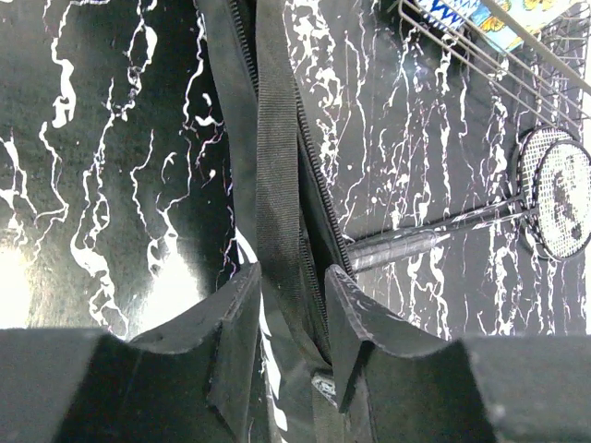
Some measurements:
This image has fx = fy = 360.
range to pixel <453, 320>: 0.473 m
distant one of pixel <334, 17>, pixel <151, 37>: pixel <334, 17>
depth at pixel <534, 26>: 0.439 m
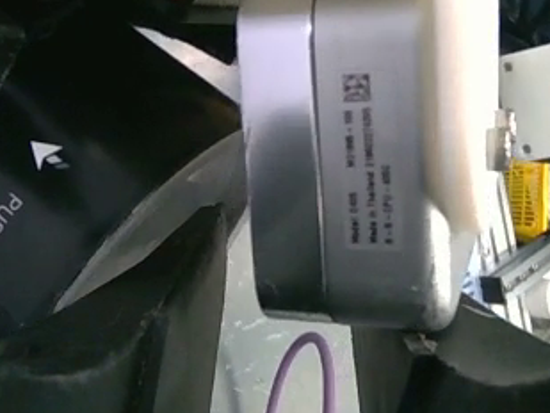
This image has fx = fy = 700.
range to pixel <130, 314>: 0.089 m
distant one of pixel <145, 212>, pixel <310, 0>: pixel <145, 212>
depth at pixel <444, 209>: 0.079 m
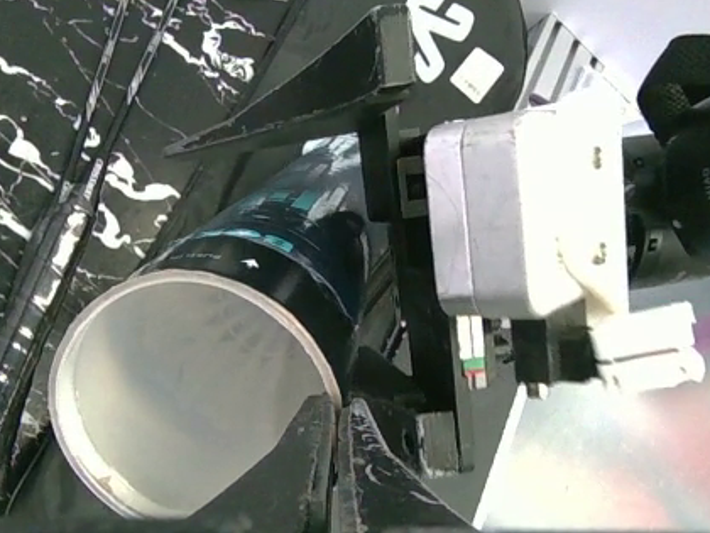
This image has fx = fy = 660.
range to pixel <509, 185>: 0.129 m
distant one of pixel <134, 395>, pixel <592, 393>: pixel <592, 393>
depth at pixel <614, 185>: 0.143 m
